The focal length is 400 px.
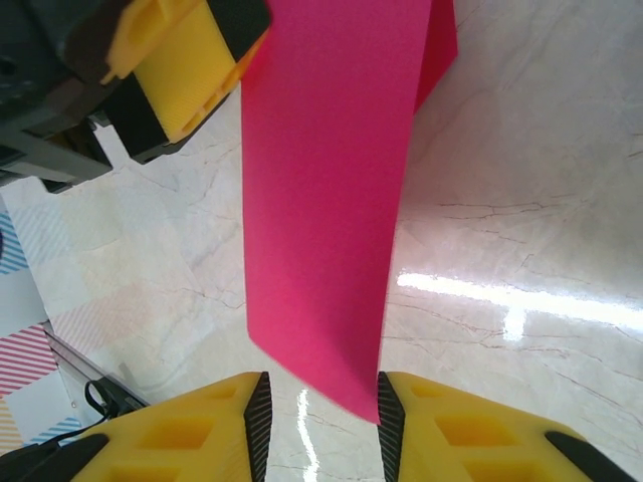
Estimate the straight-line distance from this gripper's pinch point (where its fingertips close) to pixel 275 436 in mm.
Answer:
184

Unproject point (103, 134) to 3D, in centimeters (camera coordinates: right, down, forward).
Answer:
(-14.5, -7.4, 26.8)

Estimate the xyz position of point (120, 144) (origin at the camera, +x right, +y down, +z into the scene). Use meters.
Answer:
(-0.130, -0.065, 0.258)

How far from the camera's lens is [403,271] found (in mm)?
149

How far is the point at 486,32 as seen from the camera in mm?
107

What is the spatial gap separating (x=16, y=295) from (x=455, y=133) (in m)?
0.67

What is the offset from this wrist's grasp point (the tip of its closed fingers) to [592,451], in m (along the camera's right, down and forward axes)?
(0.039, -0.005, -0.036)

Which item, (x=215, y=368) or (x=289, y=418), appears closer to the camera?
(x=289, y=418)

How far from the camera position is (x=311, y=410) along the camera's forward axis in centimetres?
21.7

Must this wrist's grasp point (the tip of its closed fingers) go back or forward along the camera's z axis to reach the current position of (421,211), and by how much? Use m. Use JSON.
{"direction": "forward", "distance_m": 0.044}

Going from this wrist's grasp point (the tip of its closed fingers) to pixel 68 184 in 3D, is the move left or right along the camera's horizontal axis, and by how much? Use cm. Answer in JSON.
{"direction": "left", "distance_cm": 8.5}

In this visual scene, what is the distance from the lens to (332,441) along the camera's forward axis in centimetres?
21.4

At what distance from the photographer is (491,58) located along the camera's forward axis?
10.8 centimetres

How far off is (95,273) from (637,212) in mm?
400

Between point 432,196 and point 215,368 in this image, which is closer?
point 432,196

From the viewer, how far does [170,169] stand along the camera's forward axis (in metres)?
0.23

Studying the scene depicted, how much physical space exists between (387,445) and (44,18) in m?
0.10

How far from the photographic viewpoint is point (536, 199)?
112 mm

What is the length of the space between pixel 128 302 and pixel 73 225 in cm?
9.7

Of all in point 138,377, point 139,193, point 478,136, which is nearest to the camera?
point 478,136

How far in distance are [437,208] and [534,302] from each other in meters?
0.04

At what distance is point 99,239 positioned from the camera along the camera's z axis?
1.101 ft

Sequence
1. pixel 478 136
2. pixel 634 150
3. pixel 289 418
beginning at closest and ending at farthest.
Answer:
pixel 634 150, pixel 478 136, pixel 289 418

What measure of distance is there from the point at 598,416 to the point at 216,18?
0.18 m

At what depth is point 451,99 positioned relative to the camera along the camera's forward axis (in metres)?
0.12

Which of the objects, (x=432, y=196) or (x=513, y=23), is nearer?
(x=513, y=23)

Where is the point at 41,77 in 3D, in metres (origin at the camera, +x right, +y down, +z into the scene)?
(-0.049, -0.030, 0.070)
